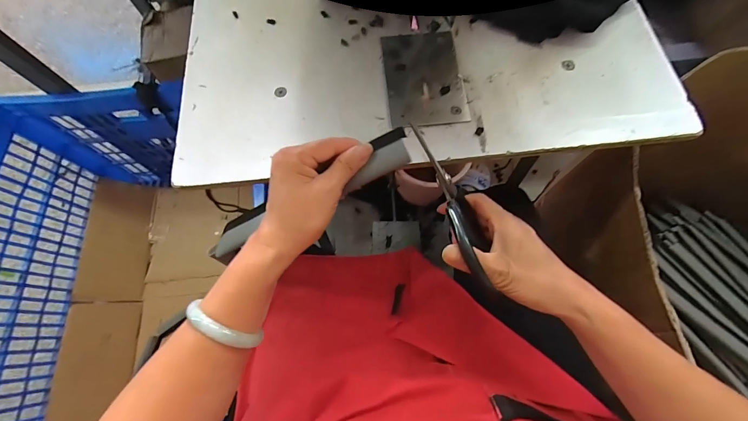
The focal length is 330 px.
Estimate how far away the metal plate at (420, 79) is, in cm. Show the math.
Edge pixels: (419, 33), (431, 125)
True span ≈ 11.6 cm
Span in the image = √((431 - 419)² + (125 - 33)²) = 93 px
Depth = focal length · true span / span in the image = 330 · 11.6 / 93 = 41.2 cm
